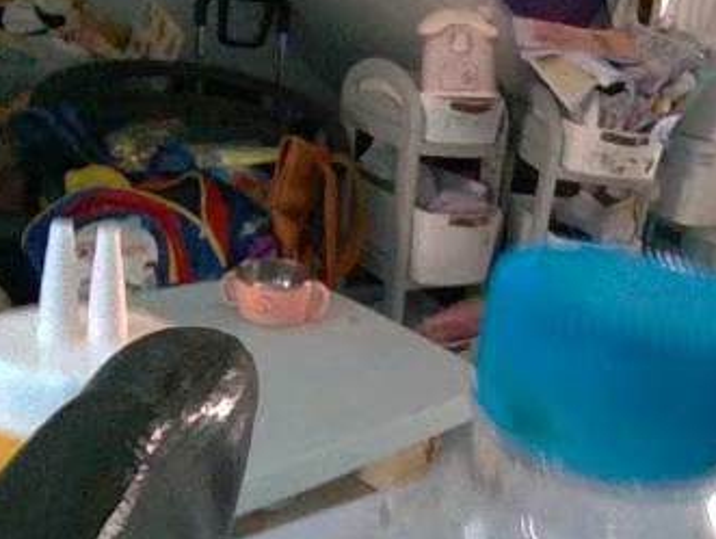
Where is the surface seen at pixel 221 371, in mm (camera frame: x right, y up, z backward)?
(-14, -11, -92)

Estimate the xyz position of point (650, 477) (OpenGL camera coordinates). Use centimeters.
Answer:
(2.9, -2.1, -8.4)

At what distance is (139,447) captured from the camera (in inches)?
2.90

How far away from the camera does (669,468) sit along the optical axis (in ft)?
0.273

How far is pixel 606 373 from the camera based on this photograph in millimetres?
81

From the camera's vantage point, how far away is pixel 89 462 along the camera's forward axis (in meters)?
0.071

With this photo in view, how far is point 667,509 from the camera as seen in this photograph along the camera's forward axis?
90mm

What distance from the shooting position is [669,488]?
0.086 m

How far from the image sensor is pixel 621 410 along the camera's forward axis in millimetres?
81

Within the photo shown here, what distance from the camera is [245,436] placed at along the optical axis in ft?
0.314

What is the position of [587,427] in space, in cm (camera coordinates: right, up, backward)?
(2.2, -1.5, -8.3)

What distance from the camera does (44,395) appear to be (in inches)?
6.82
